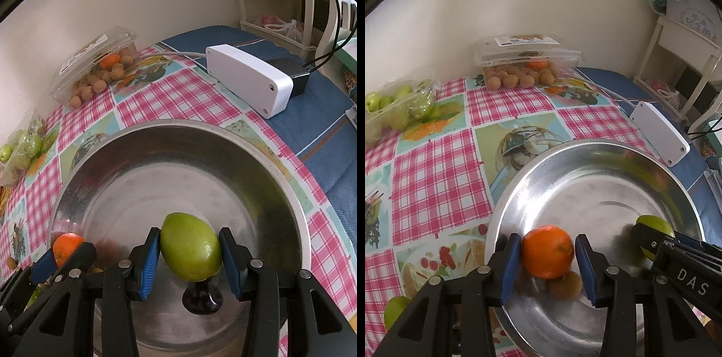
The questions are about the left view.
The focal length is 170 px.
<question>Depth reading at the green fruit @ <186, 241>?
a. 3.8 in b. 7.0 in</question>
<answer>a.</answer>
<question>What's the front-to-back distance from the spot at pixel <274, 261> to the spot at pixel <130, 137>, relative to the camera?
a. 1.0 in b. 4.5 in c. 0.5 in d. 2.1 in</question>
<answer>d.</answer>
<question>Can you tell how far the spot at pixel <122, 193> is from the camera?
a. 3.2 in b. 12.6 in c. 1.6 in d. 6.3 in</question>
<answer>d.</answer>
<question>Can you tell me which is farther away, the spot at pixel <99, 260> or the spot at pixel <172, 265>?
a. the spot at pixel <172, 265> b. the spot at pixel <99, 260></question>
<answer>b.</answer>
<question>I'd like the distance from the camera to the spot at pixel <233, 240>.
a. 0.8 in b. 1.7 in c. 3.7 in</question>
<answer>c.</answer>
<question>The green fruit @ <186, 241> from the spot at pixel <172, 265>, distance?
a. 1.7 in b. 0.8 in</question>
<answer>b.</answer>
